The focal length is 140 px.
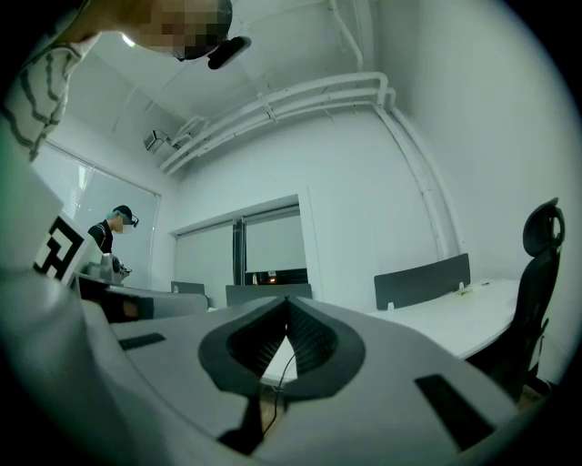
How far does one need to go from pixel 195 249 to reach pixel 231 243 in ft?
2.247

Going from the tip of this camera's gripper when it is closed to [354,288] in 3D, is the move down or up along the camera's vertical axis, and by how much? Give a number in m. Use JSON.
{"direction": "down", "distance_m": 0.354}

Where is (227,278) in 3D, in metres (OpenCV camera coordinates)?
(-0.686, 0.515, 1.426)

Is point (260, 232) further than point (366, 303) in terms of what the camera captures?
Yes

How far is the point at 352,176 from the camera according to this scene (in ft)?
3.617

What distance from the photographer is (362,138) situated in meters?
1.153

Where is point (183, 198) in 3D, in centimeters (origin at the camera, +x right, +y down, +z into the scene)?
(-172.5, -53.1, 190.4)

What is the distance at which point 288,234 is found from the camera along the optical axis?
1.359 m

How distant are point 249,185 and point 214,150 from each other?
1245 mm

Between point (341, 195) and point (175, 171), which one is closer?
point (341, 195)

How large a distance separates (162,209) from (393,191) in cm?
300.9

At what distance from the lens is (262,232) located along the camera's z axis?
57.44 inches

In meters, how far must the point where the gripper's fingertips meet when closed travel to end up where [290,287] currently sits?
0.925

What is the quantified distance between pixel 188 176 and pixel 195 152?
0.623 m

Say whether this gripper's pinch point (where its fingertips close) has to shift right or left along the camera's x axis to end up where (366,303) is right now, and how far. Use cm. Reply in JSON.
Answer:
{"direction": "right", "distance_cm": 55.2}

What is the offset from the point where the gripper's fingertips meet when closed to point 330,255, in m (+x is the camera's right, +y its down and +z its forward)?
(0.315, 0.126, 0.911)

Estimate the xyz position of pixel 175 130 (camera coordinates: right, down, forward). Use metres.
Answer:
(-2.132, -1.895, 1.815)

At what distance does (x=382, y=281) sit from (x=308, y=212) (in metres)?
0.745

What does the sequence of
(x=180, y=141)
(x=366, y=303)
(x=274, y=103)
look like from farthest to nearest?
(x=180, y=141) → (x=274, y=103) → (x=366, y=303)

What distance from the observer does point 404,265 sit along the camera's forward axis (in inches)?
32.75

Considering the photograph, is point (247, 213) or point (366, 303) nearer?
point (366, 303)

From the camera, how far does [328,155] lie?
1.225 metres

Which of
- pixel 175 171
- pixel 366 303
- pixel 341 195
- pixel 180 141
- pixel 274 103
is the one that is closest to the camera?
pixel 366 303

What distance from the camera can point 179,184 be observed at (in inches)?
81.99

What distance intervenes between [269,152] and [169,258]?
84.63 inches

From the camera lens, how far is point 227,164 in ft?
5.561

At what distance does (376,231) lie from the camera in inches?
37.33
